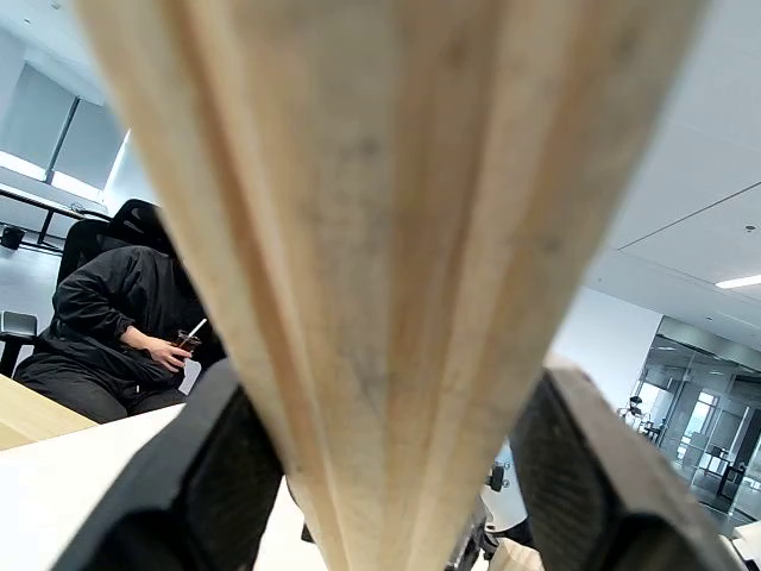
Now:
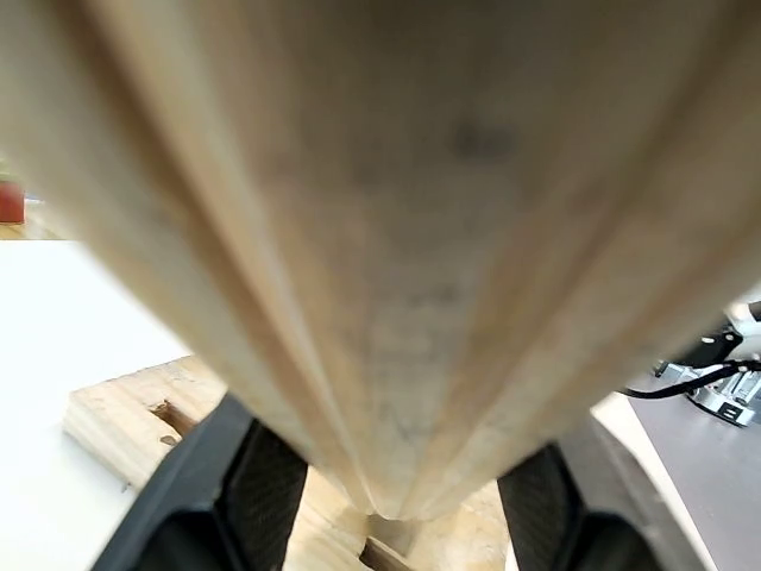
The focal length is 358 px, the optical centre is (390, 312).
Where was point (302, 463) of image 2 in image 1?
on the gripper
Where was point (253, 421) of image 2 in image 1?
on the gripper
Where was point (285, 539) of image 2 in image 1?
on the gripper
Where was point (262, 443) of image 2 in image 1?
on the gripper
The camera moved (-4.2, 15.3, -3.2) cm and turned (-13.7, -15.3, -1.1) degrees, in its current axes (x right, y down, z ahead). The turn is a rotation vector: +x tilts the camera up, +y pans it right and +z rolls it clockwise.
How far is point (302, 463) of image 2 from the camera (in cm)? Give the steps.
In image 1: it moves with the camera, so can't triangulate
Estimated depth ~ 8.0 cm
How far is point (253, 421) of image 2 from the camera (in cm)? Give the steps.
In image 1: it moves with the camera, so can't triangulate
Estimated depth ~ 6.3 cm
